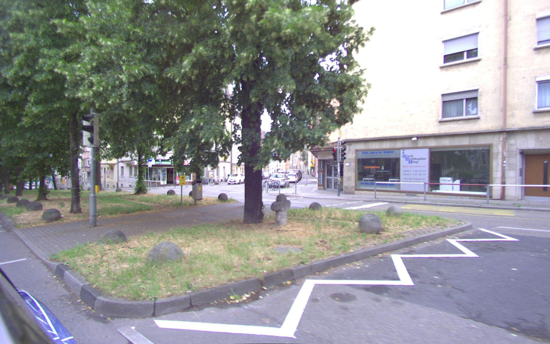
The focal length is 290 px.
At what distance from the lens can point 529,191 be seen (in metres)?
13.8

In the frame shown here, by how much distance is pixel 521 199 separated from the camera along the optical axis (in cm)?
1365

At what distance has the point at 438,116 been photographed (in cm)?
1584

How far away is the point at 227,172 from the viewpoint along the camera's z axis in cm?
4799

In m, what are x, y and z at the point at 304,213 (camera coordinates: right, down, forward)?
(1.08, 1.34, 9.16)

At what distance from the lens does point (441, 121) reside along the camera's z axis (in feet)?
51.6

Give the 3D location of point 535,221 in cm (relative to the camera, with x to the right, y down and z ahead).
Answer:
(788, 145, 851)

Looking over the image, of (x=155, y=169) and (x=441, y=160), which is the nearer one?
(x=441, y=160)

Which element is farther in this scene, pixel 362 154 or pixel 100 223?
pixel 362 154

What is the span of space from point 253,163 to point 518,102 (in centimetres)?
1442

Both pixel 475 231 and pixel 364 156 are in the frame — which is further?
pixel 364 156

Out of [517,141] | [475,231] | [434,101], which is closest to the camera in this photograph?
[475,231]

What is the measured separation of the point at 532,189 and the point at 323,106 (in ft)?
43.6

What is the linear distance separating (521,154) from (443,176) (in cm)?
625

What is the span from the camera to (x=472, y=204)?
12879 millimetres

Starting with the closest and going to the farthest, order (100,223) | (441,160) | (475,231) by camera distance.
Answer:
(475,231) → (100,223) → (441,160)

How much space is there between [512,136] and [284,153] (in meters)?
13.8

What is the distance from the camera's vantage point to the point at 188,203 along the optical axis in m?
13.3

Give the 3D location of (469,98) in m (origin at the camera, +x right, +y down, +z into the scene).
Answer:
(10.61, -3.76, 15.25)

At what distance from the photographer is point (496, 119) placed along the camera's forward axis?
1420 cm

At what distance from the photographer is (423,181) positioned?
16.3m

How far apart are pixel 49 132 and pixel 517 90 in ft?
72.3

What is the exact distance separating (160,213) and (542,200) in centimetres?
1722
